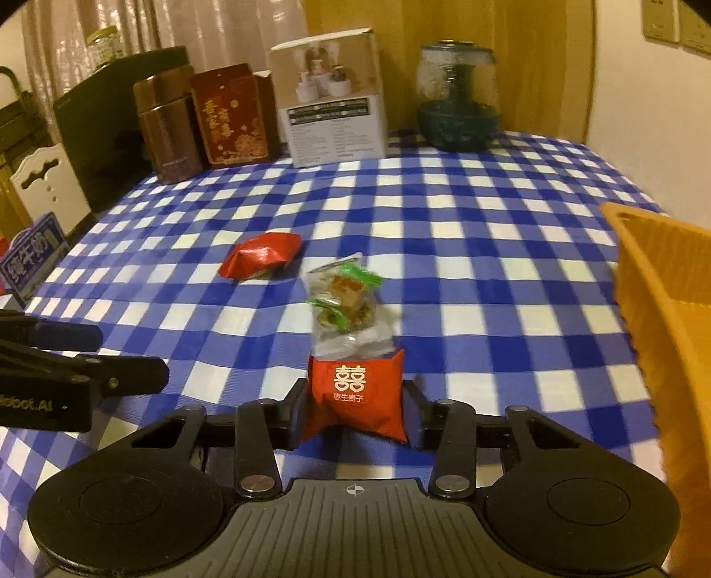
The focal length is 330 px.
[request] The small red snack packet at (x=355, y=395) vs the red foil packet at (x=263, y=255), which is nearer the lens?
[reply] Closer: the small red snack packet
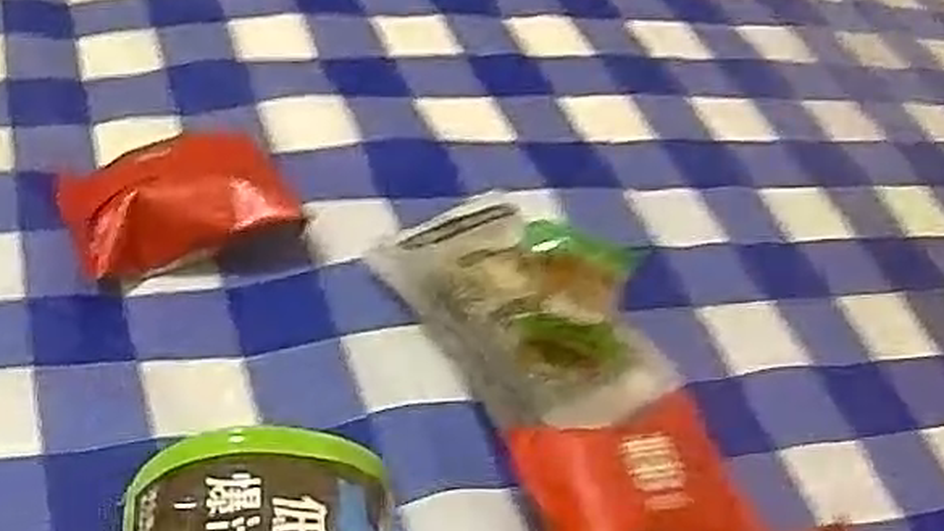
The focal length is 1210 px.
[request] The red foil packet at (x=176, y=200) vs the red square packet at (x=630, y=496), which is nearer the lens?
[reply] Closer: the red square packet
